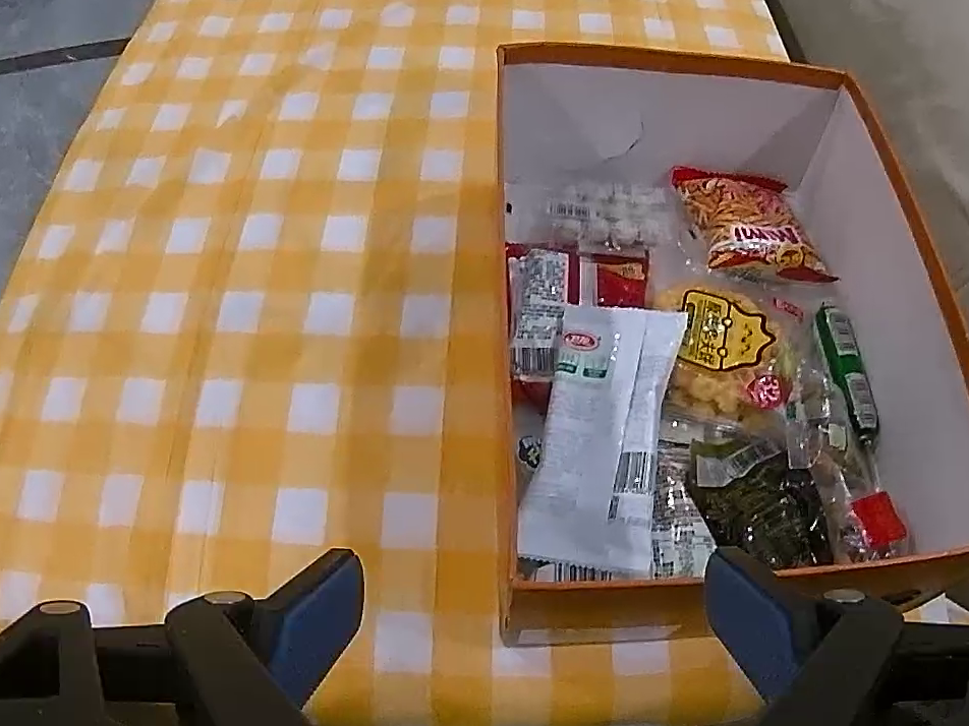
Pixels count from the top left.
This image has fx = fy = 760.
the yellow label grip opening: 4.5 centimetres
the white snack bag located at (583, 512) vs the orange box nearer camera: The white snack bag
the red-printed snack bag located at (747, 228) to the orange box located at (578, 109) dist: 12.0 centimetres
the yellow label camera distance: 39.4 centimetres
